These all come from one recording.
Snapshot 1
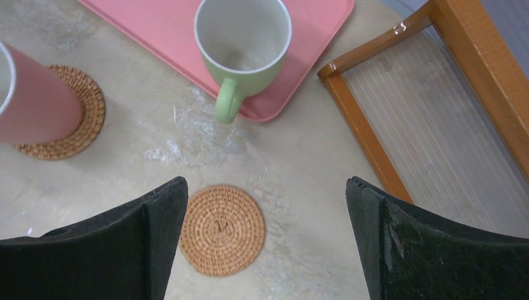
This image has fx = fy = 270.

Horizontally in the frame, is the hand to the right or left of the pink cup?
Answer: right
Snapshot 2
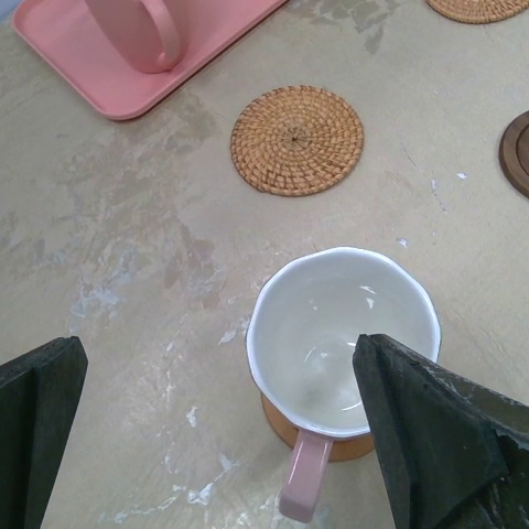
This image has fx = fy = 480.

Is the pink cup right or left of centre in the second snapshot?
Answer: left
